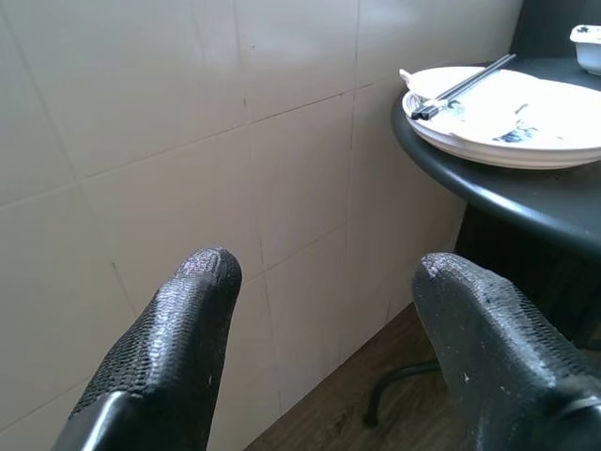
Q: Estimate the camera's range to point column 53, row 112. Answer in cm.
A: Maybe 29.1 cm.
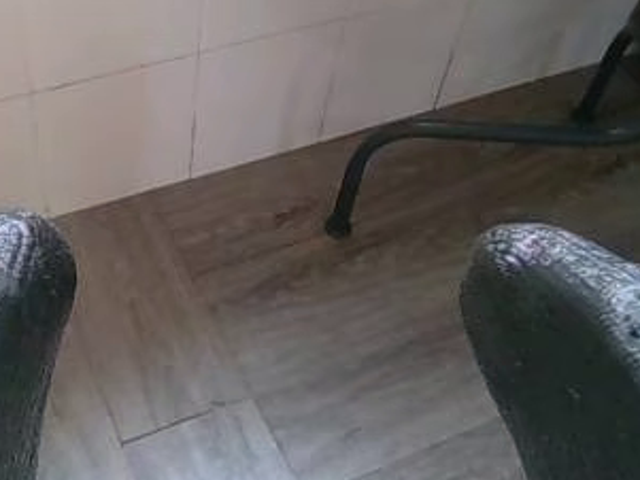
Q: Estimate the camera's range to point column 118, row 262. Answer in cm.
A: Maybe 93.4 cm.
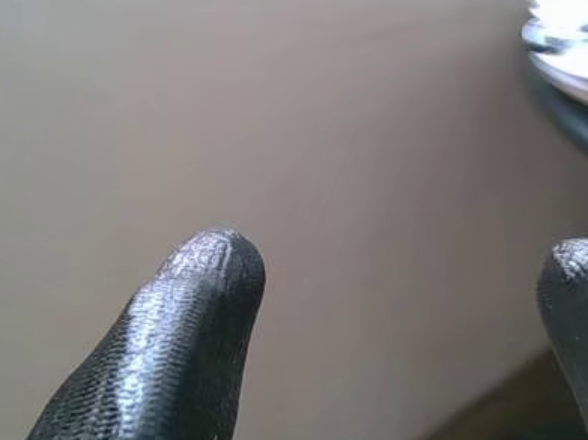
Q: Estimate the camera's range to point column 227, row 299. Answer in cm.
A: Maybe 8.4 cm.
